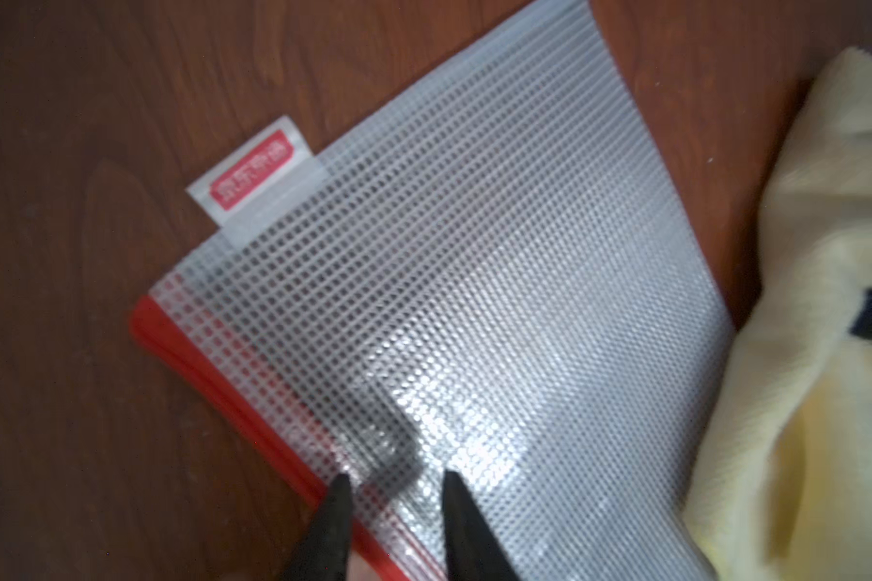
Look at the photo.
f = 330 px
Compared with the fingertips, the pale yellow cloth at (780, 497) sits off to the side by 18 cm right.
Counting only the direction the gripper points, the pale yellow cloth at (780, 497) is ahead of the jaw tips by 3 cm.
